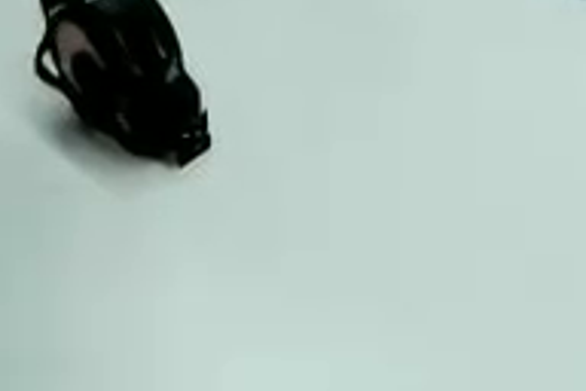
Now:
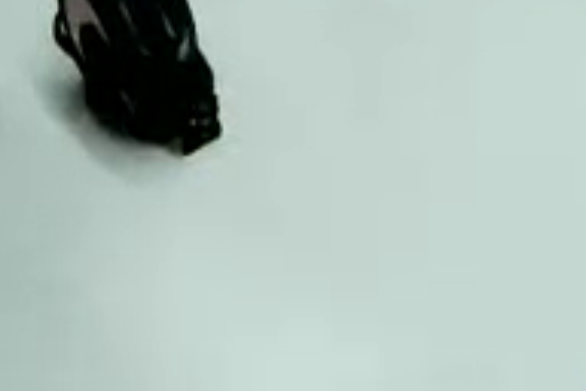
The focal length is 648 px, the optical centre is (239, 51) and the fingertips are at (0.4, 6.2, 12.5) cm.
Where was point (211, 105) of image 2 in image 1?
[201, 120]
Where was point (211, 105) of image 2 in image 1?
[201, 120]
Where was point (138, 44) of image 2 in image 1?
[132, 65]
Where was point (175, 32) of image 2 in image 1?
[165, 53]
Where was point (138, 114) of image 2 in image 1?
[134, 133]
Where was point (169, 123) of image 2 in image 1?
[163, 139]
